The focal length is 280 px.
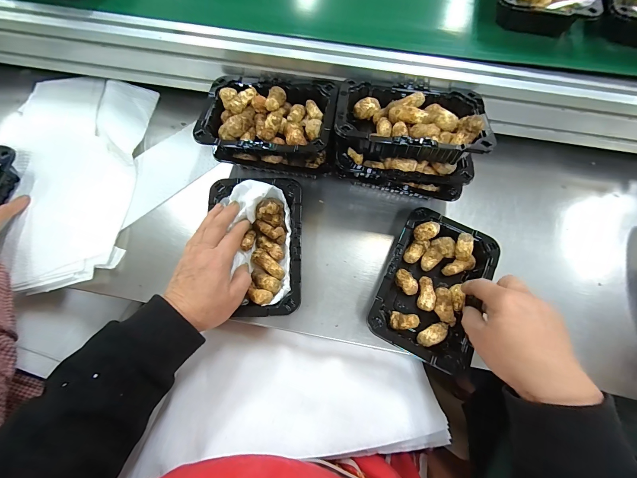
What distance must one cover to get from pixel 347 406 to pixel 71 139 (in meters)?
0.580

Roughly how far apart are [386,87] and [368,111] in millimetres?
43

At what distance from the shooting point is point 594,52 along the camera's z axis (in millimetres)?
397

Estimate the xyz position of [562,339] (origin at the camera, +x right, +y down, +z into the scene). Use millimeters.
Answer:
(210, 87, 241)

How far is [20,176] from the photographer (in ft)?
1.420

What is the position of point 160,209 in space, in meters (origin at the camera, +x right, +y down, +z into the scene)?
(-0.242, -0.045, 0.428)

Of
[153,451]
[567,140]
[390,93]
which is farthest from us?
[567,140]

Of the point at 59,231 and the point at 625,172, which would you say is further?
the point at 625,172

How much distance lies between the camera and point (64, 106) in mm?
476

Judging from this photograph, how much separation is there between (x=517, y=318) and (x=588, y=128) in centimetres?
38.3

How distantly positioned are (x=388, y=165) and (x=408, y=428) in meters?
0.333

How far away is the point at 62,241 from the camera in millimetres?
382

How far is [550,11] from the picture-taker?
1.189 ft

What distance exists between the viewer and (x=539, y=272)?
0.404 m

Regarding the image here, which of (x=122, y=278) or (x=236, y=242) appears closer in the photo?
(x=236, y=242)

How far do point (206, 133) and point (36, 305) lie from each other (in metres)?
0.341

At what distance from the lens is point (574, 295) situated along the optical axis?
39.5 centimetres

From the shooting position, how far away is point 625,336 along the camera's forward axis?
37.6 centimetres

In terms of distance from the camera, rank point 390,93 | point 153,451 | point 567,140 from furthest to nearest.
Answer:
point 567,140 > point 390,93 > point 153,451

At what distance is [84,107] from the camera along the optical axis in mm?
472

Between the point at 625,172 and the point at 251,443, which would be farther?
the point at 625,172

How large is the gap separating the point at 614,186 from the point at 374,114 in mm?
440

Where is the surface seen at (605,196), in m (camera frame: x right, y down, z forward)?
(0.477, -0.070, 0.464)
